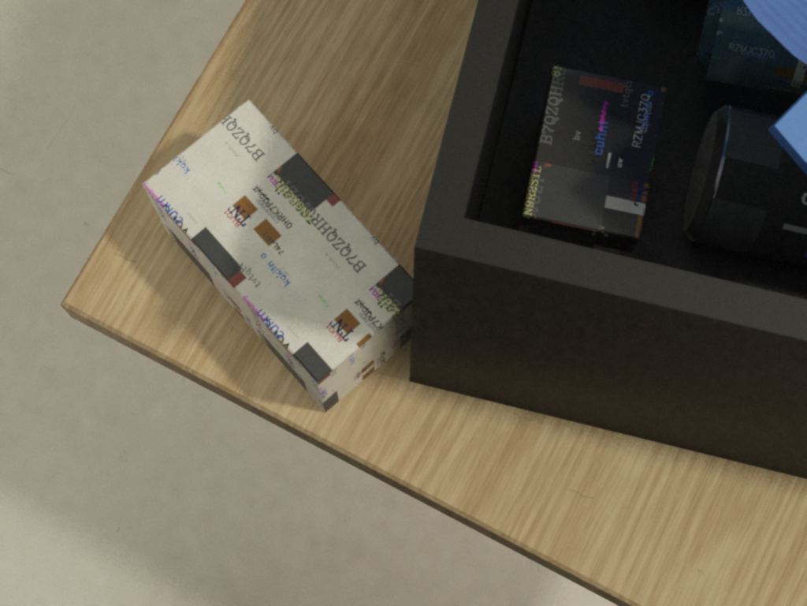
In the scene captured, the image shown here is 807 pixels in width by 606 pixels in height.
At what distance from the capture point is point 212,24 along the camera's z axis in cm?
145.7

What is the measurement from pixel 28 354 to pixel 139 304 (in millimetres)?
720

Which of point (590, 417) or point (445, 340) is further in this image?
point (590, 417)

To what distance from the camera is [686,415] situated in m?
0.603

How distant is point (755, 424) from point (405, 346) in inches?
6.98

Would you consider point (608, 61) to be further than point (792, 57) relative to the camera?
Yes

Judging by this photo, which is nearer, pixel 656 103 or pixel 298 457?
pixel 656 103

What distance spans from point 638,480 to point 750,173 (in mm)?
153

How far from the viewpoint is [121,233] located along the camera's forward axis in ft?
2.288

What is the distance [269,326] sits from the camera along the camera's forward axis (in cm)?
61.1

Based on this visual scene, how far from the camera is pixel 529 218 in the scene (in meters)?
0.624

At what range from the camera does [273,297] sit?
24.19 inches

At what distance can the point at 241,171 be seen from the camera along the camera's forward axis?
629 mm

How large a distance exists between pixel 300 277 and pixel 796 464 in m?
0.242

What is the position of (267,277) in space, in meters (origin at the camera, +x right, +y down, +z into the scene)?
(-0.060, -0.011, 0.617)

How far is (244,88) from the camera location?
0.717 meters

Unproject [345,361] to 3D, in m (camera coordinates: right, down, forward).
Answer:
(-0.025, 0.026, 0.613)
